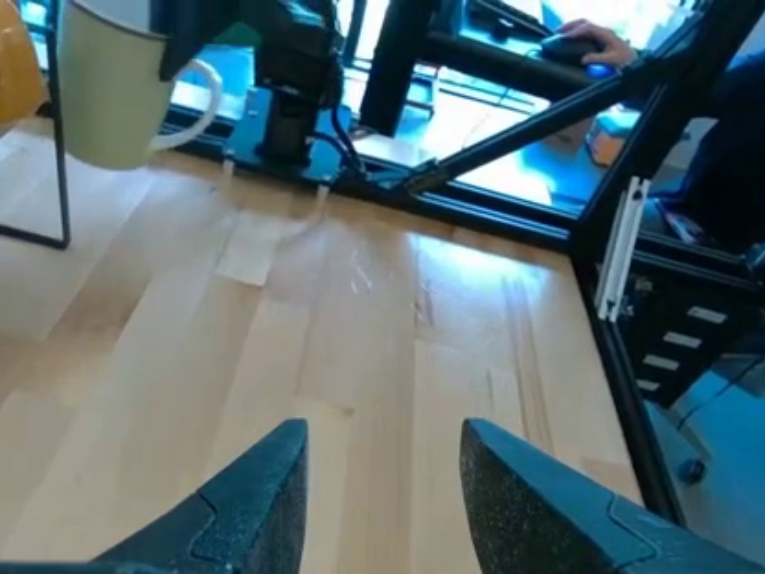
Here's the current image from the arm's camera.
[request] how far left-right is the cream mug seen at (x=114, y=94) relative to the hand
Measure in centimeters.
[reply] 16.8 cm to the left, more or less.
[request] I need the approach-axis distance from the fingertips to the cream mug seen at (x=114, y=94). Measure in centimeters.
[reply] The cream mug seen at (x=114, y=94): 37.5 cm.
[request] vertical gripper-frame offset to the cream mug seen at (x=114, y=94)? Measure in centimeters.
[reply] Roughly 7.4 cm up.
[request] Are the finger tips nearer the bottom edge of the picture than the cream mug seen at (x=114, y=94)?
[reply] Yes.
